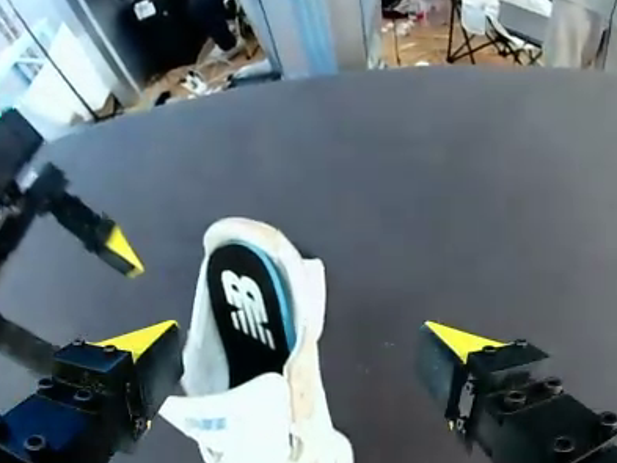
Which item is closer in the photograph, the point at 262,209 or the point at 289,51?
the point at 262,209

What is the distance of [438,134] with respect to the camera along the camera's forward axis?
36.9 cm

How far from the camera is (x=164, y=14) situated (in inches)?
60.64

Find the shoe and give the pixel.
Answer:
(270,448)

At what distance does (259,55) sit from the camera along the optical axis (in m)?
1.754

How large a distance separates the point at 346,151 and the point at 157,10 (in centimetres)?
189.8

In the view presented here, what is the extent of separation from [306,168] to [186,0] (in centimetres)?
196.2

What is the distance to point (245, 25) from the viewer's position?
5.634 ft

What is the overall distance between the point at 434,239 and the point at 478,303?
0.078 m

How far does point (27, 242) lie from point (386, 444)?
0.609 meters

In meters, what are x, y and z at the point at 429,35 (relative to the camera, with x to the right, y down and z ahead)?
(0.723, -1.133, 1.610)

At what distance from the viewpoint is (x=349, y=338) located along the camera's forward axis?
0.287m

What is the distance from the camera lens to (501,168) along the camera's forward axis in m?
0.332

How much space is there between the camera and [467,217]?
0.316 meters

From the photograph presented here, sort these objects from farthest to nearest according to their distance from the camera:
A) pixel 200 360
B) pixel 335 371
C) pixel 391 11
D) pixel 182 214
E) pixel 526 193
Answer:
pixel 391 11, pixel 182 214, pixel 526 193, pixel 335 371, pixel 200 360

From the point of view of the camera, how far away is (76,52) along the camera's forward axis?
1.348m

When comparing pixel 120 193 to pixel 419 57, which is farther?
pixel 419 57

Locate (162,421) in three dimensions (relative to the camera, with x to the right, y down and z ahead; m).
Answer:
(-0.145, 0.197, 0.274)
